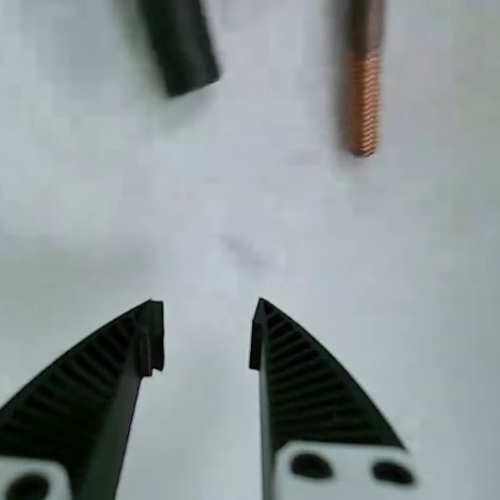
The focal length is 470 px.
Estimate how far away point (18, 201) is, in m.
0.170
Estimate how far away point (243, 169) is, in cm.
16.2
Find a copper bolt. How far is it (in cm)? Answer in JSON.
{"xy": [363, 94], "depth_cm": 14.7}
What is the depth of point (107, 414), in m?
0.091
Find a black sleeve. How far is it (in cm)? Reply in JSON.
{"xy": [178, 47], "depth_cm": 13.8}
